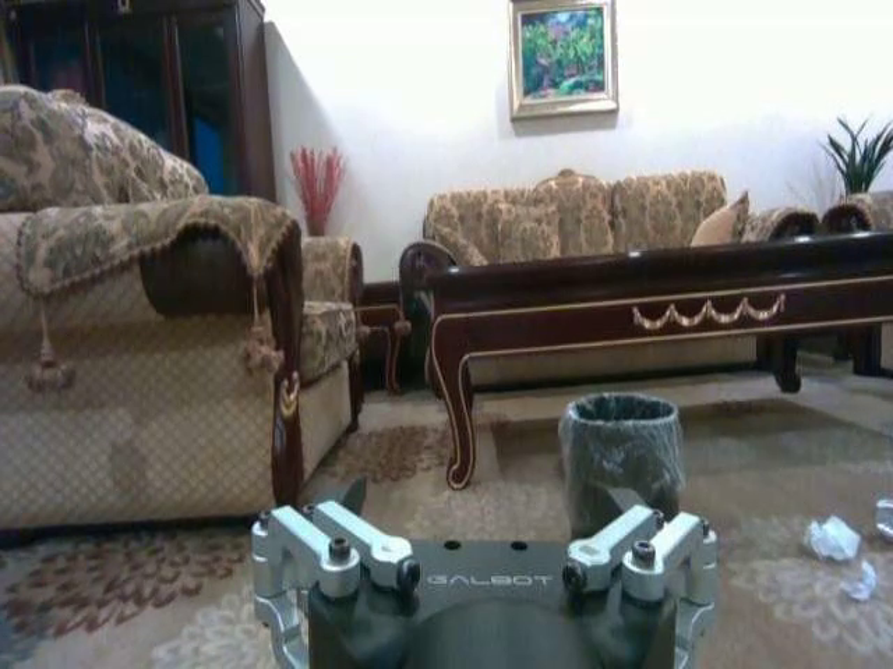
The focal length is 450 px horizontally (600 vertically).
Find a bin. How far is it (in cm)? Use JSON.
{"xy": [623, 445], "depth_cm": 82.2}
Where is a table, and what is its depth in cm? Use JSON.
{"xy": [671, 300], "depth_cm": 132.6}
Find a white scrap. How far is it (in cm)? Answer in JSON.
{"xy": [833, 537], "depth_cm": 88.8}
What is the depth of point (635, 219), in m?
2.978
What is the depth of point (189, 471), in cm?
116.3
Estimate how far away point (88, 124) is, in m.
1.391
